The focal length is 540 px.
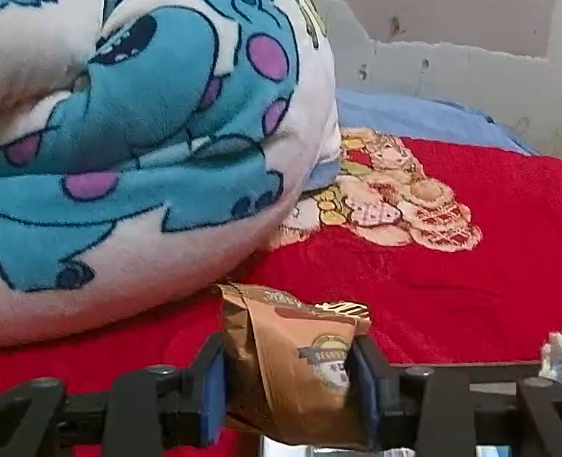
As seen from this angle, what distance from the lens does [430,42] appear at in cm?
114.9

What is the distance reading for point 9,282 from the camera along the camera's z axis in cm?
29.6

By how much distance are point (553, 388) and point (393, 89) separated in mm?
1172

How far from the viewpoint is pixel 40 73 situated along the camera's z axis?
1.026ft

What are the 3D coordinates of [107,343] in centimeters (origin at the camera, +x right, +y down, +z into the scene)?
(-11.5, 7.6, 33.8)

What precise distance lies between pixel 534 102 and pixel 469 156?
0.73 metres

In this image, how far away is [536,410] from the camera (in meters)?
0.08

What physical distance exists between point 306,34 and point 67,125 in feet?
0.66

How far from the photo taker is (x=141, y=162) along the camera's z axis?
33.5 centimetres

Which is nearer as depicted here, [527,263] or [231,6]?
[231,6]

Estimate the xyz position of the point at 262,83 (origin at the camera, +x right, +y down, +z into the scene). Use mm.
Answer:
(-12, -97, 352)

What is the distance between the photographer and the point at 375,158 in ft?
2.15

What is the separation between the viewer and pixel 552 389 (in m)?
0.09

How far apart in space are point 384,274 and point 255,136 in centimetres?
16.8

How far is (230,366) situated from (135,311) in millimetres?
236

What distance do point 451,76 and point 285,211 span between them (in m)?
0.96

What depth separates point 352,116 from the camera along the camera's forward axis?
84.2 cm

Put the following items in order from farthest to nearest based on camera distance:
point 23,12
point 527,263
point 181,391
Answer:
1. point 527,263
2. point 23,12
3. point 181,391

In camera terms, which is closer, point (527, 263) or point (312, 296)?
point (312, 296)

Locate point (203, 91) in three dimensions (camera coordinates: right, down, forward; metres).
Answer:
(-0.050, -0.088, 0.336)

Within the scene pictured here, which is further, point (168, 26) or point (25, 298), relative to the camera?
point (168, 26)

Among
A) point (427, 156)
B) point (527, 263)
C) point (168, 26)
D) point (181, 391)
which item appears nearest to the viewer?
point (181, 391)

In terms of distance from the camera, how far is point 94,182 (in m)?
0.32
